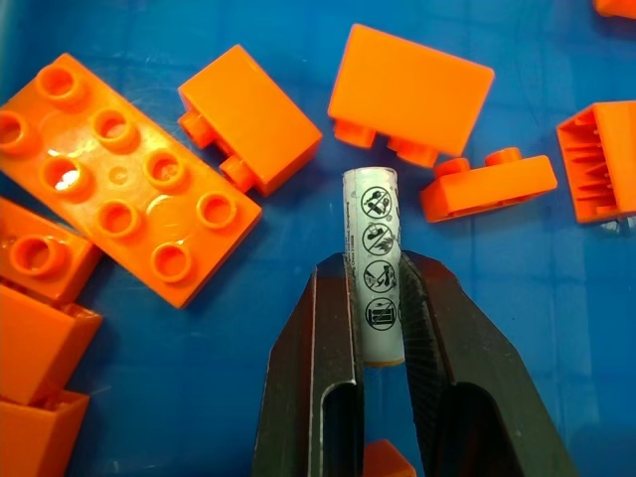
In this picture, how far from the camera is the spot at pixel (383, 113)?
9.5 cm

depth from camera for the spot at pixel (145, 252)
9.0 cm

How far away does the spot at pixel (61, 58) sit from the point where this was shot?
9.3 cm

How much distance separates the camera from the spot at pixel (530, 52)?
13.6 cm

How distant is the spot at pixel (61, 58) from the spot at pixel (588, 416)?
17.6 cm

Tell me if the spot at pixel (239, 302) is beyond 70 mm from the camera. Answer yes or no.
Yes

